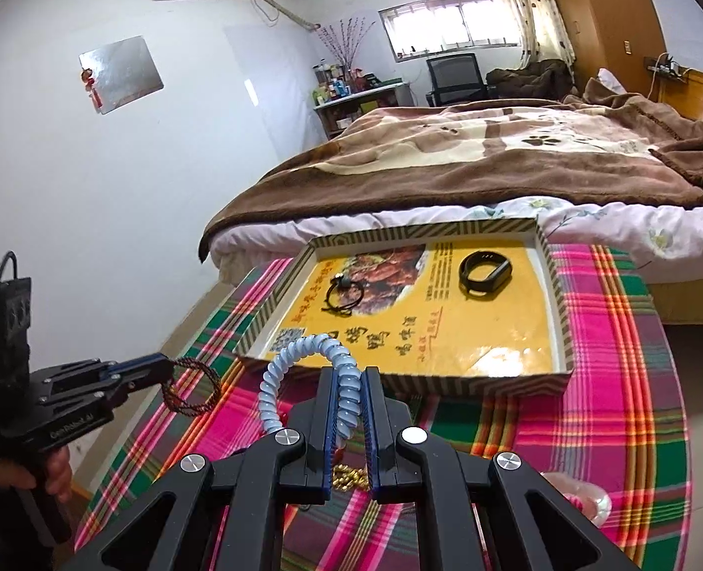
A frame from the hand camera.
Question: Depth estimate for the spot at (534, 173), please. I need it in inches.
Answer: 24.2 in

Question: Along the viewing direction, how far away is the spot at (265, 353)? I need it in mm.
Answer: 345 mm

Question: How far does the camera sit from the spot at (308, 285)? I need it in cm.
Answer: 42.6 cm

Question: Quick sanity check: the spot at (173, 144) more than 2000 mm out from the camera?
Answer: no

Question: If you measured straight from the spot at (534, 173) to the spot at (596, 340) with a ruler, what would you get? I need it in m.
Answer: 0.561 m

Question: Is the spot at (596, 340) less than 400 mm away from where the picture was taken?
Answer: yes

